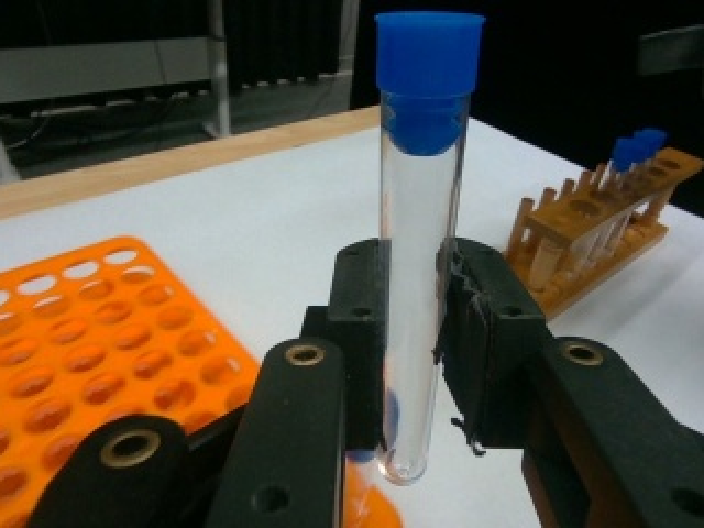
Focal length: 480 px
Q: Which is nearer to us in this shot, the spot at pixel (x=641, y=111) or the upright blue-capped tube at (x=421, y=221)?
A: the upright blue-capped tube at (x=421, y=221)
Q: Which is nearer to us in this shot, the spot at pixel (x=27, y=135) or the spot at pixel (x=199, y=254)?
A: the spot at pixel (x=199, y=254)
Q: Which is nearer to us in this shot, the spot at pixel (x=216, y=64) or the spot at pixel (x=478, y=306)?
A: the spot at pixel (x=478, y=306)
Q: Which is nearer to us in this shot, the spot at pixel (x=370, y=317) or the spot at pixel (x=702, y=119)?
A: the spot at pixel (x=370, y=317)
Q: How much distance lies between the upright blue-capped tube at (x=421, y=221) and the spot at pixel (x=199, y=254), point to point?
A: approximately 33.1 cm
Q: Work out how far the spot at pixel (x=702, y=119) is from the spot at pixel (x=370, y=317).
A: approximately 105.3 cm
